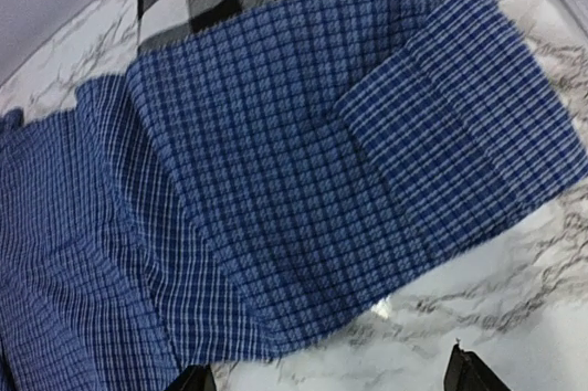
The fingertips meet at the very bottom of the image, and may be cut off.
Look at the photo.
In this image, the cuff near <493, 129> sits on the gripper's right.
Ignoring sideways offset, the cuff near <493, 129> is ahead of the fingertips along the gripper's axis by 11.5 centimetres.
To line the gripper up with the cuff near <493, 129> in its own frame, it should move 9.0 centimetres to the right and 3.7 centimetres up.
